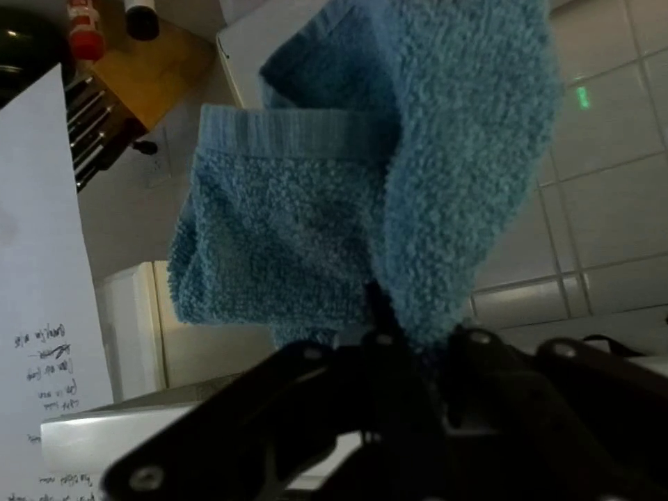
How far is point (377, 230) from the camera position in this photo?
152 mm

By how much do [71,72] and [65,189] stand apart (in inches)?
12.52

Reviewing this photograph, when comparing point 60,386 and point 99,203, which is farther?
point 99,203

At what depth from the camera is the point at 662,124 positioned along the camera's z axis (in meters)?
0.598

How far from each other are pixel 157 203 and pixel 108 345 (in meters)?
0.489

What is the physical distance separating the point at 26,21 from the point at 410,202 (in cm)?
90.3

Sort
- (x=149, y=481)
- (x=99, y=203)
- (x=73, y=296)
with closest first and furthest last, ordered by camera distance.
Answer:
(x=149, y=481), (x=73, y=296), (x=99, y=203)

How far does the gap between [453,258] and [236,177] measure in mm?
69

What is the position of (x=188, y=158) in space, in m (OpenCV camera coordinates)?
(-0.284, -0.179, 0.988)

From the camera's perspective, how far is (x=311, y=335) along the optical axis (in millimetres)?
166

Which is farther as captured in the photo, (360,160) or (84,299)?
(84,299)

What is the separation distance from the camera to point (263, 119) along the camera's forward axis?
0.493 ft

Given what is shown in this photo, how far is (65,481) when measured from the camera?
0.641m

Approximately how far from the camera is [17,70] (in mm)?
796

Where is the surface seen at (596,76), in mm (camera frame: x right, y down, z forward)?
(315, -209, 630)

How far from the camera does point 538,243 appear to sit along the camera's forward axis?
66.2 cm

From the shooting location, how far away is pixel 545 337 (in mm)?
645

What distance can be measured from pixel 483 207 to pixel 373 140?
42mm

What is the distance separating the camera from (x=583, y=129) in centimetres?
63.6

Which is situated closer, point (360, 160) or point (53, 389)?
point (360, 160)

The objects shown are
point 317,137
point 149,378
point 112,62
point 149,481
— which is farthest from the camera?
point 112,62

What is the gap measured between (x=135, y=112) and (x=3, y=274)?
1.014 ft

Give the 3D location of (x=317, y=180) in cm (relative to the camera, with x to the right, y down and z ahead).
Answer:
(-0.5, -2.1, 15.0)
